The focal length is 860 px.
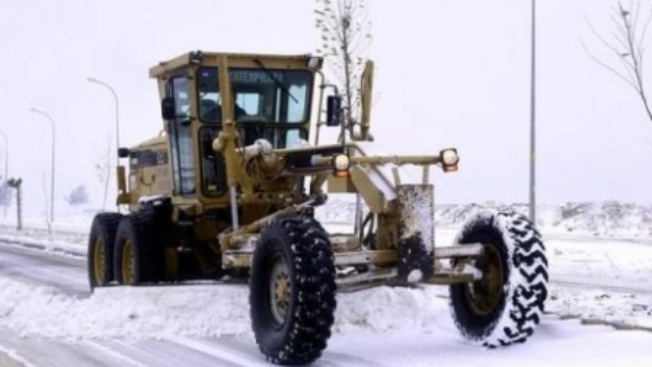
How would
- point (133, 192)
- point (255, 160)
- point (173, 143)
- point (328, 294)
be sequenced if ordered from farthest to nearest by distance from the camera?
point (133, 192)
point (173, 143)
point (255, 160)
point (328, 294)

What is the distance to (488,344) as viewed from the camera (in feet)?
23.1

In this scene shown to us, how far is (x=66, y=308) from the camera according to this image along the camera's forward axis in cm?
943

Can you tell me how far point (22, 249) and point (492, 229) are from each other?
23.1m

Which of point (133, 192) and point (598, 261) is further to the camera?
point (598, 261)

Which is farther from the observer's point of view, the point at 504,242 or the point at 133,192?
the point at 133,192

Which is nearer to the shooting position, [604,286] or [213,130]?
[213,130]

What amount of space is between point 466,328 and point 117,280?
18.4ft

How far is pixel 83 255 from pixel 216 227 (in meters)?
14.1

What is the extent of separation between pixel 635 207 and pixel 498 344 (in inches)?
1427

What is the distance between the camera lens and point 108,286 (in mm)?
10347

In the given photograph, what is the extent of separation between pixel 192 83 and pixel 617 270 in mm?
10722

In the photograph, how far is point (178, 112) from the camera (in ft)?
33.1

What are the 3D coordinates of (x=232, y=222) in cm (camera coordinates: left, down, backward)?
(100, 41, -920)

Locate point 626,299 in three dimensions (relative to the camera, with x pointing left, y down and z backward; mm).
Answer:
(-3795, 1461, -10811)

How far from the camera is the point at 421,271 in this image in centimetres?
683

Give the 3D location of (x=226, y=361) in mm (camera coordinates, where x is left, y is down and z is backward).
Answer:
(800, 1431, -6884)

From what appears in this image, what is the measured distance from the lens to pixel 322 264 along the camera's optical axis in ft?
20.8

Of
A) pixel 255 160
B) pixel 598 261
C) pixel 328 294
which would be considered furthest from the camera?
pixel 598 261

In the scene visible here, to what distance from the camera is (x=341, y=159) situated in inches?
270

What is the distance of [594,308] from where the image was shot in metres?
9.75

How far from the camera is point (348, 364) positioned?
660 cm

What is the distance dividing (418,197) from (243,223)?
308 centimetres
